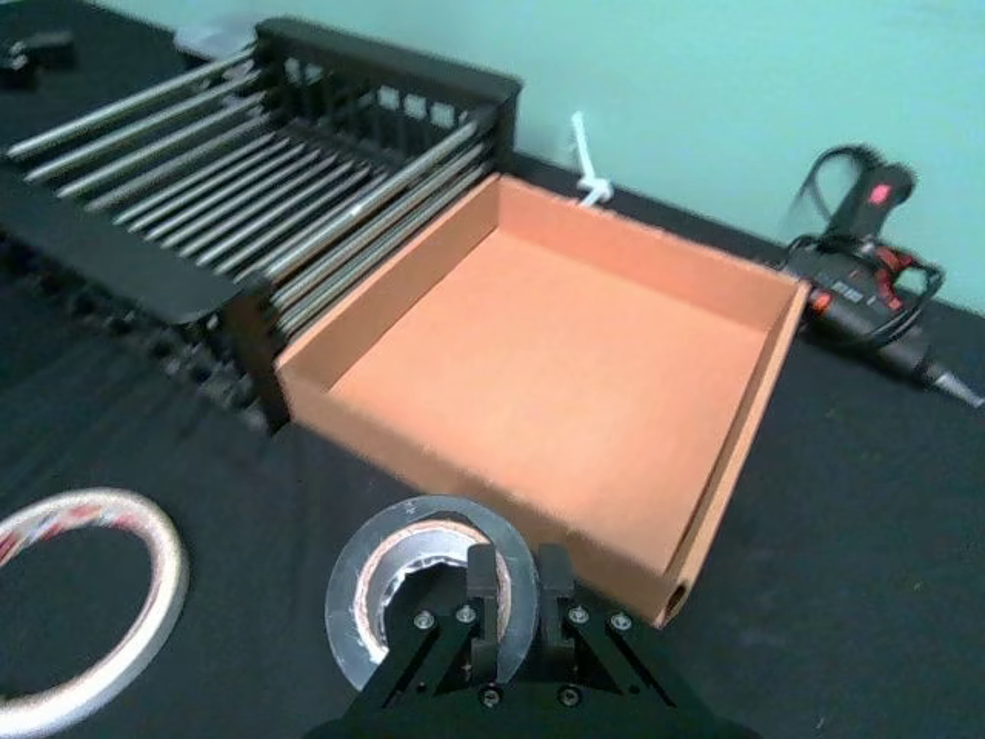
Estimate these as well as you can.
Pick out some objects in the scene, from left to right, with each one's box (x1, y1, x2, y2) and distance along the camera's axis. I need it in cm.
1. black metal roller rack: [0, 18, 520, 430]; 39.5 cm
2. white tape roll: [0, 488, 188, 739]; 20.5 cm
3. brown cardboard box: [279, 177, 805, 624]; 32.4 cm
4. white cable tie: [571, 111, 614, 206]; 43.9 cm
5. black soldering gun: [782, 146, 985, 408]; 32.5 cm
6. black plastic part: [826, 163, 916, 240]; 34.3 cm

